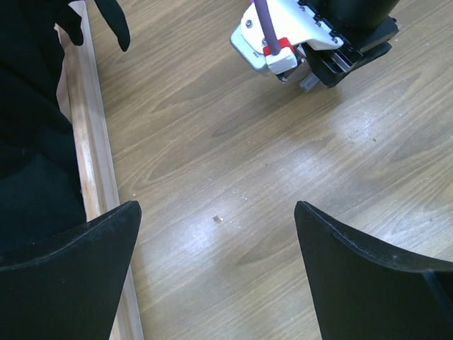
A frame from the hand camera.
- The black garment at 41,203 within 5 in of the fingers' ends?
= No
